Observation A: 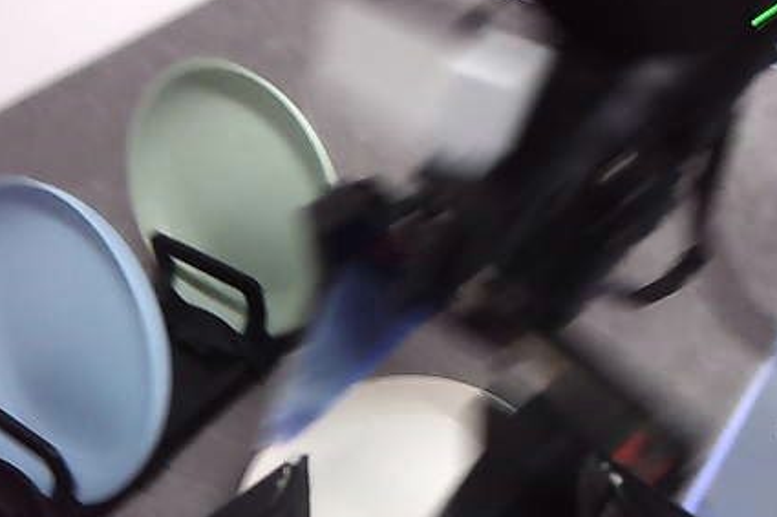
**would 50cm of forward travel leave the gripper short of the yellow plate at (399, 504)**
no

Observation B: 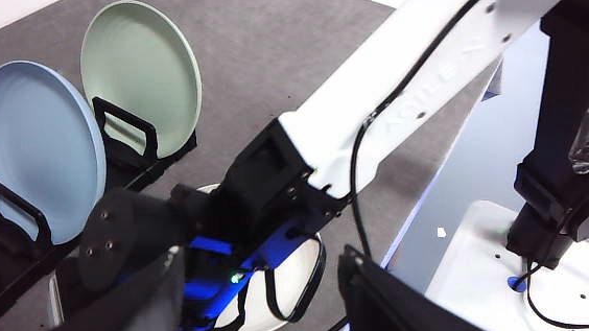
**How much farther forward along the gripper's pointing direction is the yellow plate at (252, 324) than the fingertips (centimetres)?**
28.5

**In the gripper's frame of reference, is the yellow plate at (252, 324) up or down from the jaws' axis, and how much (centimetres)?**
down by 25.1

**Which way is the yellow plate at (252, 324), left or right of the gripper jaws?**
left

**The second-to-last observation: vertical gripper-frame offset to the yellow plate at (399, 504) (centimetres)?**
down by 22.8

